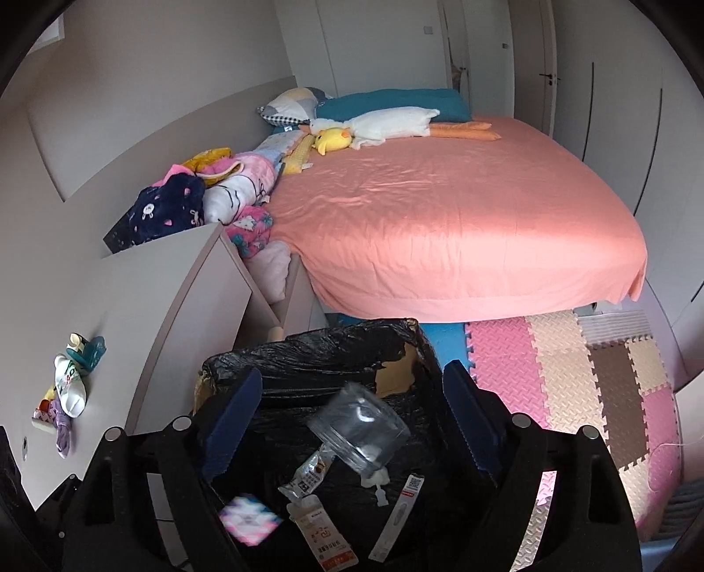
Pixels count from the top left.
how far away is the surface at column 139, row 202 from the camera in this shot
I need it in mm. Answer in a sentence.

The surface at column 139, row 202 has a depth from the camera of 578 mm.

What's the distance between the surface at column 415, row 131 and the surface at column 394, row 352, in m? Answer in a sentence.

Going straight from the surface at column 415, row 131 to the surface at column 394, row 352 covers 1.383 m.

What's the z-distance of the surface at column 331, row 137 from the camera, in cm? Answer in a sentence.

Looking through the camera, the surface at column 331, row 137 is about 126.6 cm away.

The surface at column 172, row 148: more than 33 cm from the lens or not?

Yes.

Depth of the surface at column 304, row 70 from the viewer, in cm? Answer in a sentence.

Along the camera's viewing axis, the surface at column 304, row 70 is 198.6 cm out.

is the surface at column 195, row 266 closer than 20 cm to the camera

No.

